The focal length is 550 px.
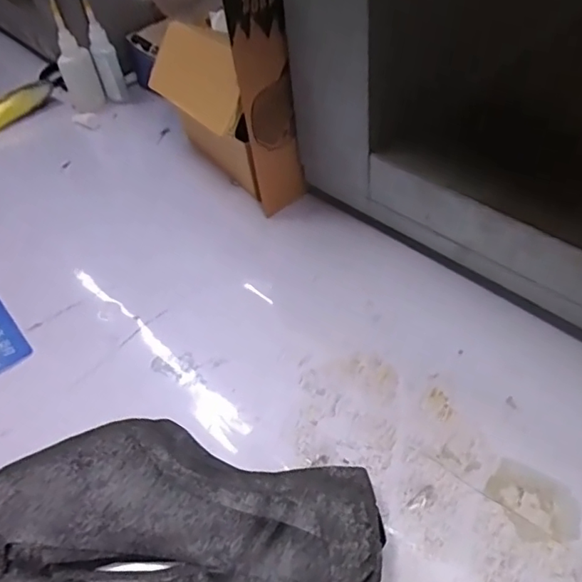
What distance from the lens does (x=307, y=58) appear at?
0.503 m

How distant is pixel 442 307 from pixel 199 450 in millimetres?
238

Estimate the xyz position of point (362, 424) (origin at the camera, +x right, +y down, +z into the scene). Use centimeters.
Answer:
(5.4, 10.0, 40.9)

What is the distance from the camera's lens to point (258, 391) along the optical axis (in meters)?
0.442

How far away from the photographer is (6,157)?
750 mm

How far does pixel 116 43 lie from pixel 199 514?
2.220ft

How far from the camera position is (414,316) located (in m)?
0.476

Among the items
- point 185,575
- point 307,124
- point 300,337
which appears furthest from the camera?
point 307,124

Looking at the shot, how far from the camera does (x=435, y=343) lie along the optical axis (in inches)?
17.80

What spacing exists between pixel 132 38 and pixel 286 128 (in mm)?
375

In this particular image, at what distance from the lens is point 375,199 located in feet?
1.735

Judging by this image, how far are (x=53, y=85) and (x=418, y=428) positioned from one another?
75.3 centimetres

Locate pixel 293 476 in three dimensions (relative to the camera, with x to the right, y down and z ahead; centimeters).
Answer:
(0.2, 12.8, 37.5)

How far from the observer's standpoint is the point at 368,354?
0.453 meters

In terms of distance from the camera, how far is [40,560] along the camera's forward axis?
34.5cm

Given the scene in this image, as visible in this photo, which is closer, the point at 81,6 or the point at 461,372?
the point at 461,372

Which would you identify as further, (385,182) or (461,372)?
(385,182)

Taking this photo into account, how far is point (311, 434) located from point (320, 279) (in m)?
0.165

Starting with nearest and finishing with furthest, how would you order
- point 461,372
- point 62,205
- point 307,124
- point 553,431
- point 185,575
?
1. point 185,575
2. point 553,431
3. point 461,372
4. point 307,124
5. point 62,205

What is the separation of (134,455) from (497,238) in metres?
0.319

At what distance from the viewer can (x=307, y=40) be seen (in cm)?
49.4

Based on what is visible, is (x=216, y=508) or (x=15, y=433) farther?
(x=15, y=433)

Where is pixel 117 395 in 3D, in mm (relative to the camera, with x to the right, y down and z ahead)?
(-162, 98, 514)
